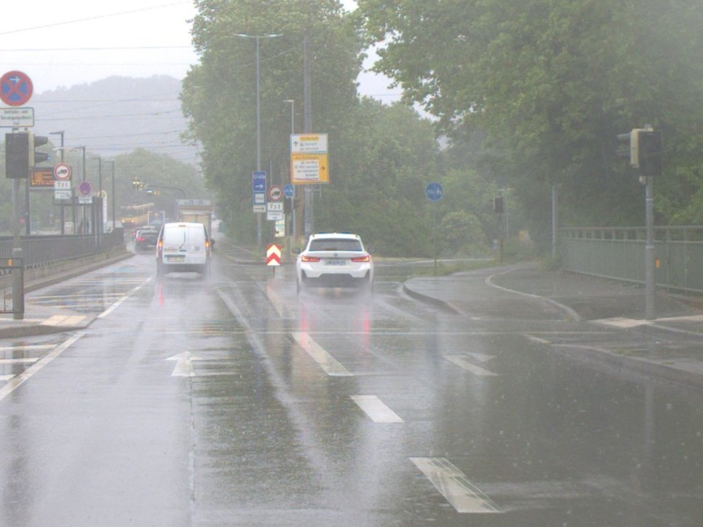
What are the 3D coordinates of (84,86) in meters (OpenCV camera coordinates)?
(-4.36, -2.87, 37.75)

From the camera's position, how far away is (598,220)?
68384 millimetres

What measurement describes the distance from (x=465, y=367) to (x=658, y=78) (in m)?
15.9

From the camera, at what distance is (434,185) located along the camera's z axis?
75135 millimetres

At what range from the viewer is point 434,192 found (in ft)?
245

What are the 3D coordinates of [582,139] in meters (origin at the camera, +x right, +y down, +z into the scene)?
(6.50, -3.46, 65.57)

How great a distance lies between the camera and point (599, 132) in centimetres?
6293

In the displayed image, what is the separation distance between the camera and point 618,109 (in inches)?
2572

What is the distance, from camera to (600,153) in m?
64.8

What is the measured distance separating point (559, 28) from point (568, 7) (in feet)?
12.9

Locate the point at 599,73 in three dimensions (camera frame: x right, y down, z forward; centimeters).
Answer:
(676, -516, 6362)

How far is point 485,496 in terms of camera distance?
13816mm

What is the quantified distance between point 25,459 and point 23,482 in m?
0.38

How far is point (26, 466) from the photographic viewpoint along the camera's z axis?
3789cm

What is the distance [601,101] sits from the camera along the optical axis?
63981 millimetres

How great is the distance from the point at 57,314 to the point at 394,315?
1536 centimetres
